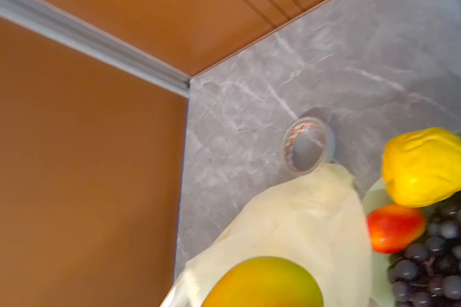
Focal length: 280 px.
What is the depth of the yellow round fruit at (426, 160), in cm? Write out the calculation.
True span ≈ 6.3 cm
Edge pixels: (419, 131), (436, 202)
Span in pixels = sqrt((436 - 419)^2 + (202 - 131)^2) = 73 px
Depth = focal length * true span / span in pixels = 280 * 6.3 / 73 = 24.2 cm
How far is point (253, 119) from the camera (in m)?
0.59
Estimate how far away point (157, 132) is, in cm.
78.1
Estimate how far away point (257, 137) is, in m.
0.58
